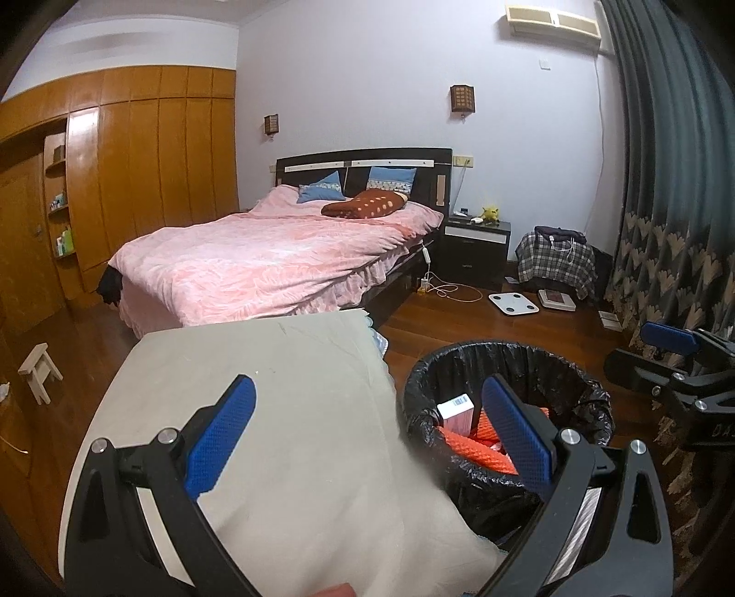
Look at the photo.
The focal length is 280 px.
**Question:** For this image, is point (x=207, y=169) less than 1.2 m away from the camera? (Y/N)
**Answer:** N

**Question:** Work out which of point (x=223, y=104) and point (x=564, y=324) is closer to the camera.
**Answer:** point (x=564, y=324)

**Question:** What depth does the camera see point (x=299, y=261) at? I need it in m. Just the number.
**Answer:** 1.02

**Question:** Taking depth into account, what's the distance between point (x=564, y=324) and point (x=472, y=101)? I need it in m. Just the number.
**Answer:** 1.83

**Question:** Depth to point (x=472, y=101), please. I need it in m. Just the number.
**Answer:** 1.74

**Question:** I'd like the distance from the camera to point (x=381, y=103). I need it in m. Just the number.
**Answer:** 2.12

